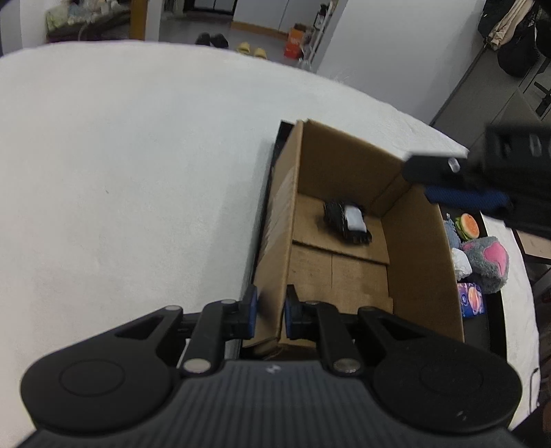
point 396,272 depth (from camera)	25.2 centimetres.
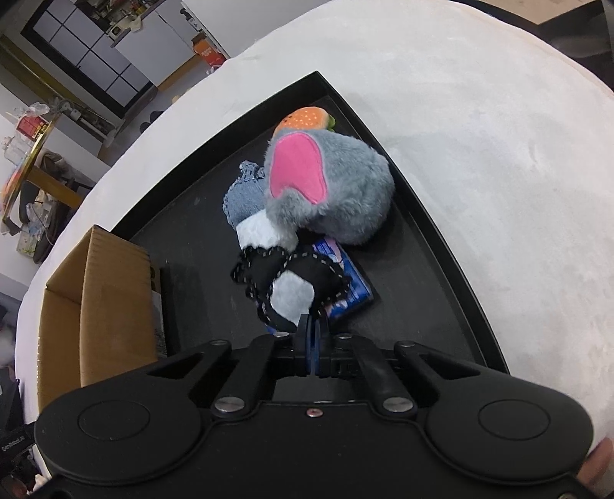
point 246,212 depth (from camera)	24.0 centimetres.
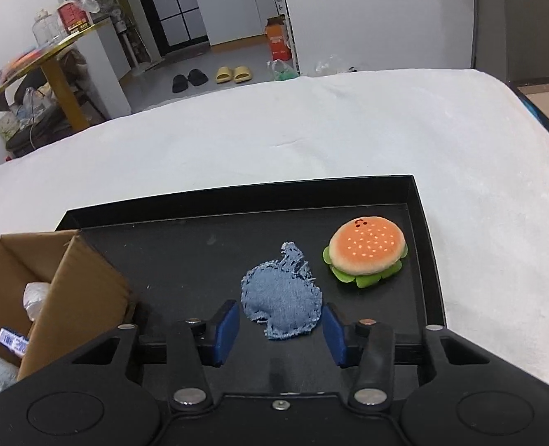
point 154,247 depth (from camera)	30.3 centimetres.
